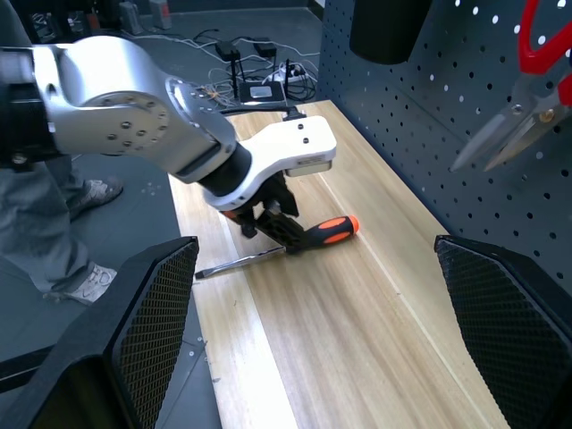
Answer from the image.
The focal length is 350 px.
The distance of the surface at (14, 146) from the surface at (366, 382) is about 11.7 inches.
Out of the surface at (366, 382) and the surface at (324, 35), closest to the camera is the surface at (366, 382).
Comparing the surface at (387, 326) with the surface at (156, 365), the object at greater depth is the surface at (387, 326).
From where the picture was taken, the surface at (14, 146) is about 7.5 inches away.
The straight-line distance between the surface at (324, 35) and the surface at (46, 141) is 20.2 inches.
